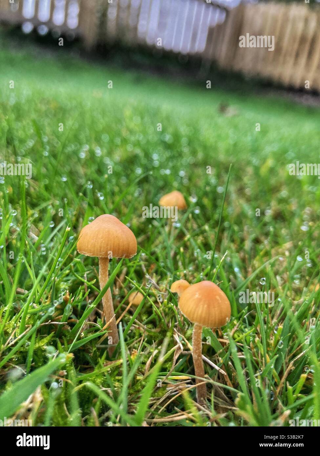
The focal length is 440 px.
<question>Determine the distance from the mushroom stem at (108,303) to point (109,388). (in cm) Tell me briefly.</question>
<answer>distance from the mushroom stem at (108,303) to point (109,388) is roughly 2.9 centimeters</answer>
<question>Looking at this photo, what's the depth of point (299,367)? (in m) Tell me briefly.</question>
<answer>Point (299,367) lies at roughly 0.145 meters from the camera.</answer>
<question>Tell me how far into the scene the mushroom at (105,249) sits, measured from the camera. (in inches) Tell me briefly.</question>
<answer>The estimated depth of the mushroom at (105,249) from the camera is 5.9 inches.</answer>
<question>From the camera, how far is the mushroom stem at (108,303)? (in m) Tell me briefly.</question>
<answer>Looking through the camera, the mushroom stem at (108,303) is about 0.155 meters away.</answer>
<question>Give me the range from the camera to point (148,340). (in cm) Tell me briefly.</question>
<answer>In this image, the depth of point (148,340) is roughly 16.1 centimeters.</answer>
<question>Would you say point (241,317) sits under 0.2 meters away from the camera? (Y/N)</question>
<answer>Y.</answer>
